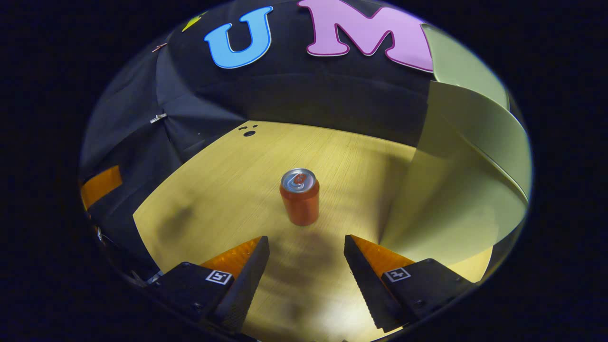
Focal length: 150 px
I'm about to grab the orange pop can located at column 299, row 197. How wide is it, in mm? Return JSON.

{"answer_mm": 55}

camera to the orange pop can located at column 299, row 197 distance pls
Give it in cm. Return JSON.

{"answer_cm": 21.7}

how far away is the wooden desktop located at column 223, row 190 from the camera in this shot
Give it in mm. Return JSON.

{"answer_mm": 382}

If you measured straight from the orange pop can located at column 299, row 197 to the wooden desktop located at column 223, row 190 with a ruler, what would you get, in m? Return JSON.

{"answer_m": 0.274}

